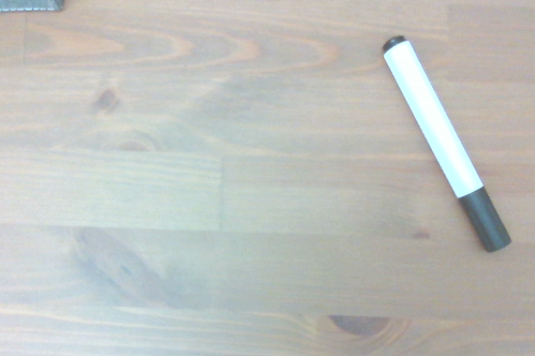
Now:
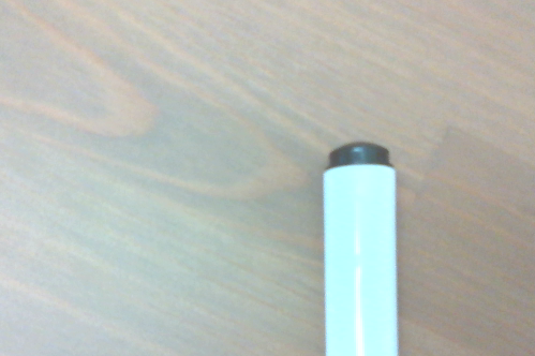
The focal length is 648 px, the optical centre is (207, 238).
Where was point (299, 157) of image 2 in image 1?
[398, 40]
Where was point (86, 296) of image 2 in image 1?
[343, 124]
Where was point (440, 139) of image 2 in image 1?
[448, 11]
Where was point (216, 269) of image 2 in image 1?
[385, 95]
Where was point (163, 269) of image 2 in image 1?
[366, 103]
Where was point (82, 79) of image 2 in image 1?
[306, 48]
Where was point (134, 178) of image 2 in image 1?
[341, 75]
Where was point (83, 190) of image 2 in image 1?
[324, 87]
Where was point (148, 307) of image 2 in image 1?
[367, 119]
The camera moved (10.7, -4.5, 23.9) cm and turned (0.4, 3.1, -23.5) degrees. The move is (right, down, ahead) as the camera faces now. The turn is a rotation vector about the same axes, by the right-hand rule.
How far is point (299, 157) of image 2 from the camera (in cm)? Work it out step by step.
In image 1: (398, 40)
Lens distortion: small
Without the rotation = (398, 40) rotated by (-0.4, -3.1, 23.5) degrees = (422, 132)
Disparity in x = 422 - 299 = 123 px
Pixels from centre = 422 - 207 = 215 px
Depth = (focal length · move right - pixels from centre · move ahead) / disparity = (648 · 10.7 - 215 · 23.9) / 123 = (6933.6 - 5138.5) / 123 = 1795.1 / 123 = 14.6 cm
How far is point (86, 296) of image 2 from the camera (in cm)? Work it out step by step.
In image 1: (343, 124)
Lens distortion: small
Without the rotation = (343, 124) rotated by (-0.4, -3.1, 23.5) degrees = (340, 186)
Disparity in x = 340 - 86 = 254 px
Pixels from centre = 340 - 207 = 133 px
Depth = (focal length · move right - pixels from centre · move ahead) / disparity = (648 · 10.7 - 133 · 23.9) / 254 = (6933.6 - 3178.7) / 254 = 3754.9 / 254 = 14.8 cm
